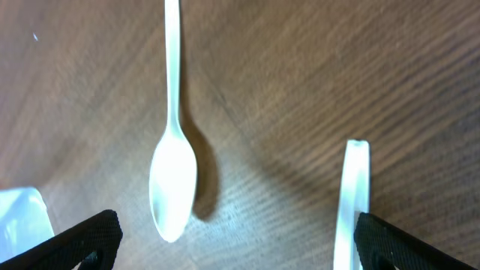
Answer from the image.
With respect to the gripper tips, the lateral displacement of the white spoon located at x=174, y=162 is 0.038 m left.
